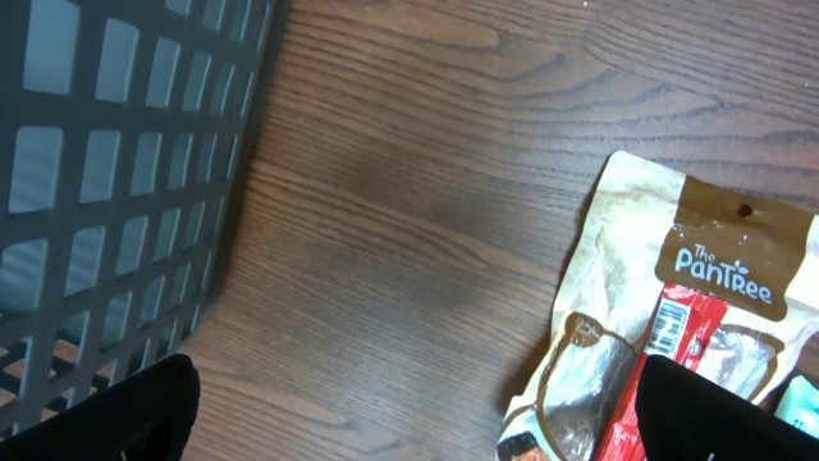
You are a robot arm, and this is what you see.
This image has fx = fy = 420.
| depth at the barcode | 8.9in |
| the barcode offset from gripper (L/R) | right: 5.7in |
| jaw alignment to the grey basket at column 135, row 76 | left: 3.7in, up: 2.3in |
| L/R offset from the fingertips to the packet at column 689, row 241 | right: 6.1in |
